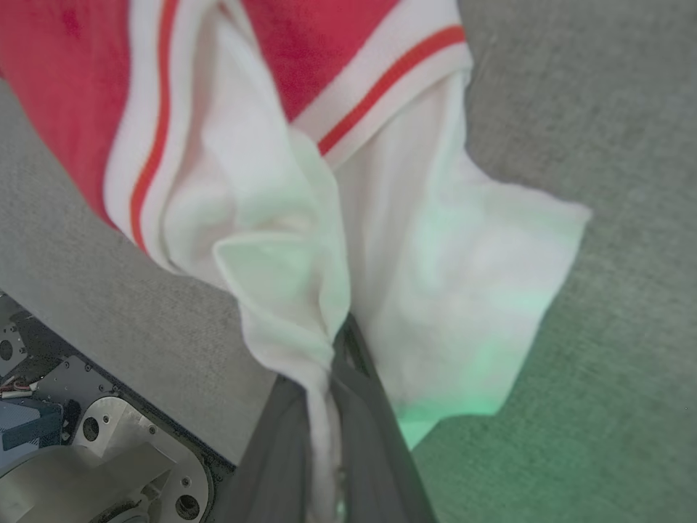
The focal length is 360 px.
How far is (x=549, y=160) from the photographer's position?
3.53 inches

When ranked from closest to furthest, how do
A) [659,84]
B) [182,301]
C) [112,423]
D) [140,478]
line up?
1. [659,84]
2. [182,301]
3. [140,478]
4. [112,423]

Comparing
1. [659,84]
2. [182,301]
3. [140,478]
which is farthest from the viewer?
[140,478]

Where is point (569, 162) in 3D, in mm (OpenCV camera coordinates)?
(52, -23, 89)

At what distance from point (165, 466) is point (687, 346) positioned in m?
0.42

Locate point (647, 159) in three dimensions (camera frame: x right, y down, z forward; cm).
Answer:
(6.7, -2.3, 8.4)

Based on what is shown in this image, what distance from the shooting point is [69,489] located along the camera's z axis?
0.903 ft

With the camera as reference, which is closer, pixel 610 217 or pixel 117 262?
pixel 610 217

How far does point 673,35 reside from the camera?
3.14 inches

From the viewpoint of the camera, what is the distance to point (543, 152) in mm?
90

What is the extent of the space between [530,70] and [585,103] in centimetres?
1.5

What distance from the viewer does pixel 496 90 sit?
0.09 metres

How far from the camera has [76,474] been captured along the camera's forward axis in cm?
28.8

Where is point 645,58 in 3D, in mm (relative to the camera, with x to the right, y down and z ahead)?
(65, -44, 81)

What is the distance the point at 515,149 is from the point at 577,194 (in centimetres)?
1.8

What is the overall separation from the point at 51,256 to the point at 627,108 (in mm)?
191

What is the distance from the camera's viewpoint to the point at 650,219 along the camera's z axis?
8.6 centimetres

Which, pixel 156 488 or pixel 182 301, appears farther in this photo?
pixel 156 488

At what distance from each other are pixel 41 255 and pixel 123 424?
0.33m

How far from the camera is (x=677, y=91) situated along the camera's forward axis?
0.08m

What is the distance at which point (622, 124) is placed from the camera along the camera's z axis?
0.09 metres

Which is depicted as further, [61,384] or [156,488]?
[61,384]
